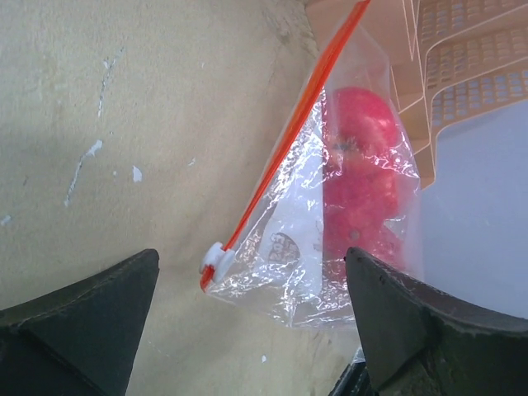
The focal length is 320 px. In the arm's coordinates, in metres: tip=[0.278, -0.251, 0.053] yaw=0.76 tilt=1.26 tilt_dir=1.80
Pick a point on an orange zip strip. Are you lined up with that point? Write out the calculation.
Orange zip strip: pixel (332, 51)
Spot straight below the gripper: (236, 254)
Gap right in the picture ≈ 0.076 m
Gap up in the picture ≈ 0.137 m
Picture right, in the arm's axes = (cos(yaw), sin(yaw)) = (cos(0.76), sin(0.76)) = (0.725, 0.689)
Picture up, in the arm's axes = (-sin(yaw), cos(yaw)) = (-0.689, 0.725)
Move = gap right × picture right + gap up × picture up = 0.076 × (0.725, 0.689) + 0.137 × (-0.689, 0.725) = (-0.039, 0.152) m
Goal = tip + move = (0.278, -0.251) + (-0.039, 0.152) = (0.239, -0.099) m
Length of the move = √((-0.039)² + 0.152²) = 0.157 m
Lined up (within 0.02 m)? 0.157 ≥ 0.02, so no
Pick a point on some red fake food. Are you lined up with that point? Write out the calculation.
Red fake food: pixel (361, 135)
Spot straight below the gripper: (236, 254)
Gap right in the picture ≈ 0.127 m
Gap up in the picture ≈ 0.090 m
Picture right, in the arm's axes = (cos(yaw), sin(yaw)) = (cos(0.76), sin(0.76)) = (0.725, 0.689)
Picture up, in the arm's axes = (-sin(yaw), cos(yaw)) = (-0.689, 0.725)
Move = gap right × picture right + gap up × picture up = 0.127 × (0.725, 0.689) + 0.090 × (-0.689, 0.725) = (0.030, 0.153) m
Goal = tip + move = (0.278, -0.251) + (0.030, 0.153) = (0.308, -0.098) m
Length of the move = √(0.030² + 0.153²) = 0.156 m
Lined up (within 0.02 m)? 0.156 ≥ 0.02, so no
